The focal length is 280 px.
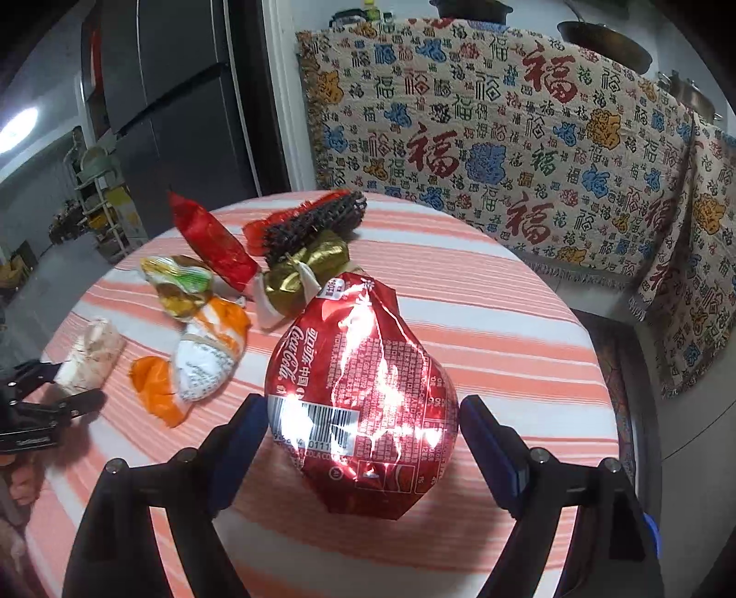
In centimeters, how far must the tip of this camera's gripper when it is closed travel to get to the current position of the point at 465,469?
7.6

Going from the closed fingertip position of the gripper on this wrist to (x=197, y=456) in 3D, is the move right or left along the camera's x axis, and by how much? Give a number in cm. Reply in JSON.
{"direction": "left", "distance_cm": 5.1}

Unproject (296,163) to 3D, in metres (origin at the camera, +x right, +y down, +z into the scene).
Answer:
(-0.161, -0.384, 0.617)

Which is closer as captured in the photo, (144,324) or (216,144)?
(144,324)

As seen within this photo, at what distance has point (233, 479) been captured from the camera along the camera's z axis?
0.246 ft

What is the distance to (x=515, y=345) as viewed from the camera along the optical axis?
19.3cm

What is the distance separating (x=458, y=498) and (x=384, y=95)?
2.207 feet

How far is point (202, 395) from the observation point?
162mm

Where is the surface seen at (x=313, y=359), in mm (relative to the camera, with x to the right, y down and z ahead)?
(-19, 17, 111)

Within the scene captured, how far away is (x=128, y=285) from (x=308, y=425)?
0.38m

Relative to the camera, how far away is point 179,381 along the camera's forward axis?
15.6 cm

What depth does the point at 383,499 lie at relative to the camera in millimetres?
89

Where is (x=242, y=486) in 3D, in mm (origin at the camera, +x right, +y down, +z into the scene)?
(-70, 99, 133)

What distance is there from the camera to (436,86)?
0.42 metres

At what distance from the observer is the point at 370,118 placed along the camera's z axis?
20.55 inches

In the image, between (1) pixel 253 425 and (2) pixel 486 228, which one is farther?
(2) pixel 486 228

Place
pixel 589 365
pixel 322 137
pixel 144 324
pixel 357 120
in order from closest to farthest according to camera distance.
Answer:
pixel 589 365
pixel 144 324
pixel 357 120
pixel 322 137

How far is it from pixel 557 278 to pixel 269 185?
826 mm

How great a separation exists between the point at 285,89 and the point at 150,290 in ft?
1.74

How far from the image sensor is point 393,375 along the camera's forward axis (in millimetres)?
106

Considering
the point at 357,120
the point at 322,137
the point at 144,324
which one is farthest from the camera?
the point at 322,137

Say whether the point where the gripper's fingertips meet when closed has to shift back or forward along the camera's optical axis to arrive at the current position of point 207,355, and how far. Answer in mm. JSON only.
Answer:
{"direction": "forward", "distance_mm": 41}

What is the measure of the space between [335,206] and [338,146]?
0.46 meters

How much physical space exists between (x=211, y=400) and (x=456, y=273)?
23.6cm

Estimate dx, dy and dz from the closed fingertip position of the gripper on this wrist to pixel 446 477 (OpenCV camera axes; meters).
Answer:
(0.046, 0.052, 0.004)

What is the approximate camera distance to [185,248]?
34.3cm

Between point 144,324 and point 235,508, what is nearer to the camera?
point 235,508
